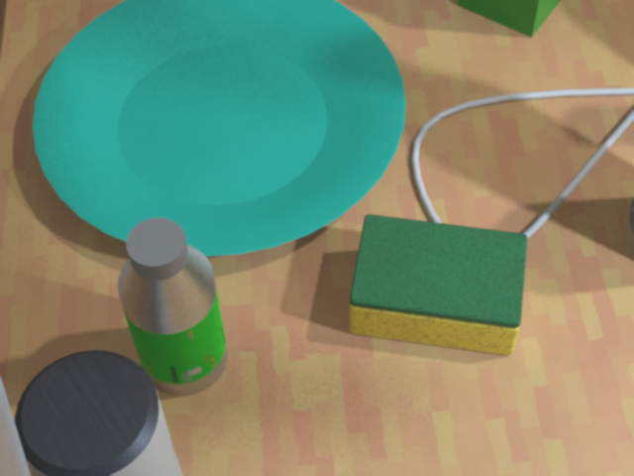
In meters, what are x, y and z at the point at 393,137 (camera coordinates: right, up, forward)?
(0.050, 0.066, 0.716)

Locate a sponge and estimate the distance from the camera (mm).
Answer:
(439, 284), 630 mm

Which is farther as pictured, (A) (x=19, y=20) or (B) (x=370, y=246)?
(A) (x=19, y=20)

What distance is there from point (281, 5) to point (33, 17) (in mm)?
189

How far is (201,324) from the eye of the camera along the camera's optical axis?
1.915 feet

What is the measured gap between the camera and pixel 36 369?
64.7 centimetres

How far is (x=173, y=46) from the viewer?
790 mm

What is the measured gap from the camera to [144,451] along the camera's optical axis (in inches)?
19.33

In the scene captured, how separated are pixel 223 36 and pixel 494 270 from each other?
28.7cm

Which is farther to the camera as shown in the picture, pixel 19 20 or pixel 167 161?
pixel 19 20

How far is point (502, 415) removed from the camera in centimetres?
62.4

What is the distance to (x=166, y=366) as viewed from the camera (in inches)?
23.85

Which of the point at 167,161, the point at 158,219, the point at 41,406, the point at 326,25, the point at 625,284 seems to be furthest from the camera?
the point at 326,25

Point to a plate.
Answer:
(220,118)

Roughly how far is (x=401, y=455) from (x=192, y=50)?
343 millimetres

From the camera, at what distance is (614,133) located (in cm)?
73.6

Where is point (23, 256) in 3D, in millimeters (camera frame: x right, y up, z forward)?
(-187, -12, 694)

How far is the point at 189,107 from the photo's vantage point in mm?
759

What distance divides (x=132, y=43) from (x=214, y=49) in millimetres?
59
